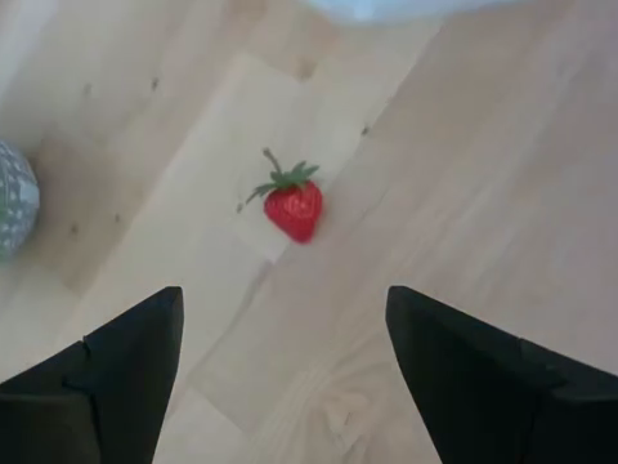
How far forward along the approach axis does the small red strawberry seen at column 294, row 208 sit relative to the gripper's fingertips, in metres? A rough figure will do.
0.11
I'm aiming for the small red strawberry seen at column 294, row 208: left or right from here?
right
